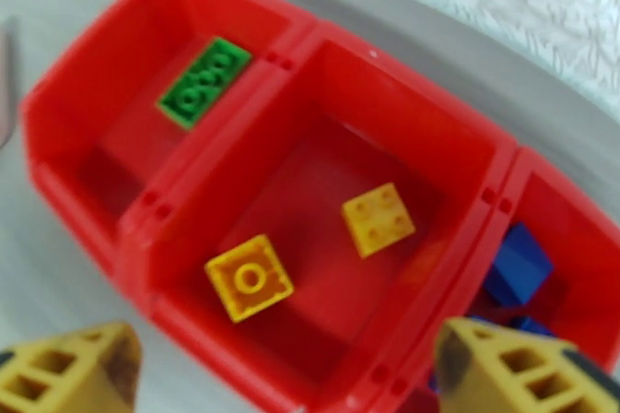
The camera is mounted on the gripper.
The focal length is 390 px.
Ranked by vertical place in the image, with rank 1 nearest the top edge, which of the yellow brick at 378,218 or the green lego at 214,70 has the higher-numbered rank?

the yellow brick

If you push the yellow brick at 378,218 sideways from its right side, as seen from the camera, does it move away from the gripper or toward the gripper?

toward the gripper

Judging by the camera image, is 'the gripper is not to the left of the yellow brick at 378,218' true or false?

false

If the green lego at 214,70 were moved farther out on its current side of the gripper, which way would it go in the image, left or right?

left

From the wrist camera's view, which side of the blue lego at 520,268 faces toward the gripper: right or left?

left

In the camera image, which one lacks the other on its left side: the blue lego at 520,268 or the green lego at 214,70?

the green lego

